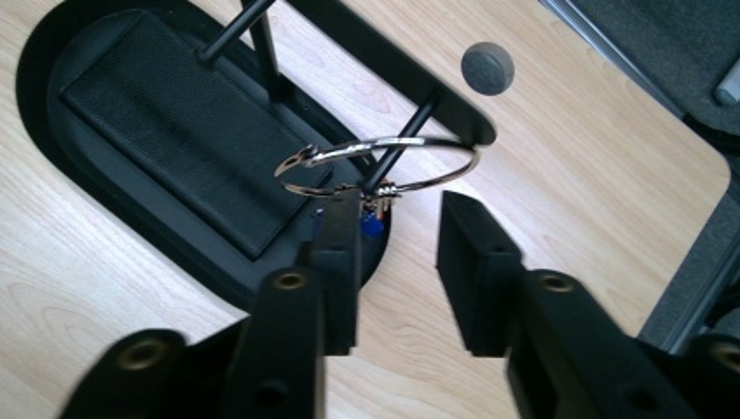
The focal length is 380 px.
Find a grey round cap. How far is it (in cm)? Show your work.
Pixel: (486, 68)
Endpoints: (487, 42), (487, 95)
Apparent span = 95 - 42 = 53 px
True span ≈ 4.7 cm
Distance = focal length * true span / apparent span = 380 * 4.7 / 53 = 33.7 cm
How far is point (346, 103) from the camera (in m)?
0.32
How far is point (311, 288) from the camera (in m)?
0.07
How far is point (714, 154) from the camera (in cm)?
35.4
